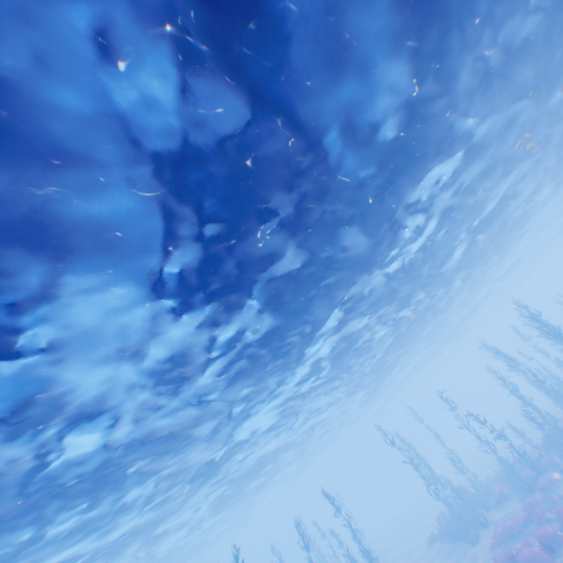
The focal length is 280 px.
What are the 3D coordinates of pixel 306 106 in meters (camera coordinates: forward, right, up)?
(6.82, 0.61, 4.25)

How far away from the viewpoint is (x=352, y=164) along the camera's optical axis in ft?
29.3

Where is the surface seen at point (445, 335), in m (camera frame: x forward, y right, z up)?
(42.56, 24.81, -8.18)

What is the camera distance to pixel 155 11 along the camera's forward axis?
14.5 ft

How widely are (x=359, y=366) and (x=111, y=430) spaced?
20.1m

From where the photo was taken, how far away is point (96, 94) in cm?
464

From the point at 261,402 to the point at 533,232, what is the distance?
3431 centimetres

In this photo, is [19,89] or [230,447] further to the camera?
[230,447]

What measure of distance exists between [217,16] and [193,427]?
624 inches

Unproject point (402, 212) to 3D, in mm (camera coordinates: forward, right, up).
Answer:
(12516, 5378, 3070)

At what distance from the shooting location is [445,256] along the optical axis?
1953 cm

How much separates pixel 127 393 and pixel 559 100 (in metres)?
23.7

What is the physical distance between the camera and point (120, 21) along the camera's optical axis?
428 centimetres

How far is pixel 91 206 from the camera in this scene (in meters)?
5.62

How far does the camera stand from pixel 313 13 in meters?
5.65

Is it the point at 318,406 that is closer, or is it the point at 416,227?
the point at 416,227

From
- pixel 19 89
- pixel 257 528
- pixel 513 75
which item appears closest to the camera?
pixel 19 89

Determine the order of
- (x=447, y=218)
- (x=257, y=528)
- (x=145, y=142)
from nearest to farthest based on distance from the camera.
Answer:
(x=145, y=142) < (x=447, y=218) < (x=257, y=528)

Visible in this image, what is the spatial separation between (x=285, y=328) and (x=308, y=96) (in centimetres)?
935

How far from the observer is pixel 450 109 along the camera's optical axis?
9.90 meters

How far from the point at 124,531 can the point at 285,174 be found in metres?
24.6

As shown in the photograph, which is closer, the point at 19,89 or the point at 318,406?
the point at 19,89

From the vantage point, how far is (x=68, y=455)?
1020 cm
